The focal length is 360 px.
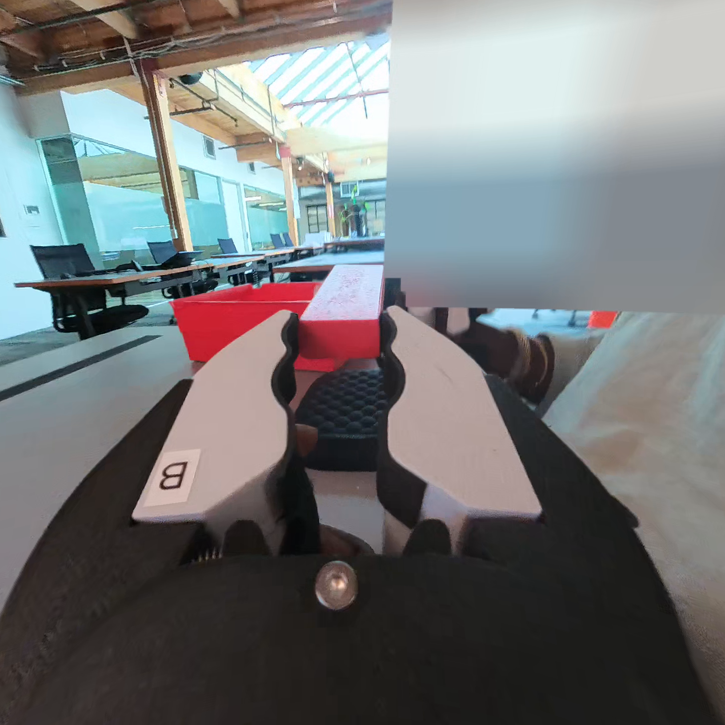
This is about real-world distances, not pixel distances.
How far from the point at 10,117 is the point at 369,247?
4.951 metres

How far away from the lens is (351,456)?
0.285 meters

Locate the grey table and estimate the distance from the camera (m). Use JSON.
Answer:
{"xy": [29, 443], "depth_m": 0.349}

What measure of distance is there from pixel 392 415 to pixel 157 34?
18.629 feet

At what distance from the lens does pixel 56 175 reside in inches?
174.38

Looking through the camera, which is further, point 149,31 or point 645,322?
point 149,31

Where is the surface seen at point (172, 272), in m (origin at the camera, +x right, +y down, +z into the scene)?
(-1.429, -0.679, 2.547)

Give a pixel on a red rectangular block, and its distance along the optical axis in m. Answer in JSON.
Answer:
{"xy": [341, 311], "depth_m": 0.132}

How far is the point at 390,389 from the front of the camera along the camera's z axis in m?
0.108

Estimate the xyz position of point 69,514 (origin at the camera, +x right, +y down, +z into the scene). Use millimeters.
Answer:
(-51, 26, 61)

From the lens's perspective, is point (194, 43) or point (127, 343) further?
point (194, 43)

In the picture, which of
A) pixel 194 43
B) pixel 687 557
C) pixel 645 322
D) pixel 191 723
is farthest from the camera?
pixel 194 43

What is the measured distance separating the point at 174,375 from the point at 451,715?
561mm

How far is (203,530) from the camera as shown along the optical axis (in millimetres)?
62

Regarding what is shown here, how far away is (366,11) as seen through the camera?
334.2cm

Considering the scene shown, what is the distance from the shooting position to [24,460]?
321mm

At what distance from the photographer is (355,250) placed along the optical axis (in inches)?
124.98

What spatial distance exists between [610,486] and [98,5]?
17.319 ft

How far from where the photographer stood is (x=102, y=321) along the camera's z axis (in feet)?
8.364
